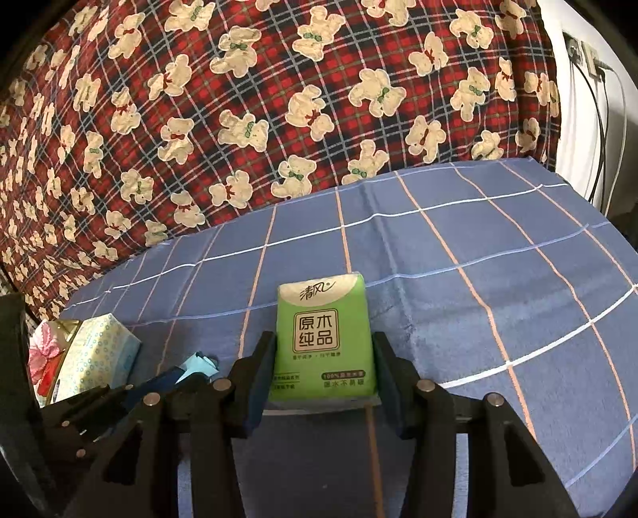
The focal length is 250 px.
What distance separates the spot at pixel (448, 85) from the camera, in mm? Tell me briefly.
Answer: The spot at pixel (448, 85) sits 226 mm from the camera.
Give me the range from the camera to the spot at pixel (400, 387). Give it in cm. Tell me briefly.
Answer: The depth of the spot at pixel (400, 387) is 7.5 cm.
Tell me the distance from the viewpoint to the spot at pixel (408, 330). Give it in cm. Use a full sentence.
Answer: Measured from the camera, the spot at pixel (408, 330) is 14.8 cm away.
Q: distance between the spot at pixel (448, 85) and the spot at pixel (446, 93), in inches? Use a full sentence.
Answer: As the crow flies, the spot at pixel (448, 85) to the spot at pixel (446, 93) is 0.5 in.
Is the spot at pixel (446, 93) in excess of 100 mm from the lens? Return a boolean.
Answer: true
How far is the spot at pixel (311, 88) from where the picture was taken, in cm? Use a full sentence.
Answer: The spot at pixel (311, 88) has a depth from the camera of 24.5 cm.
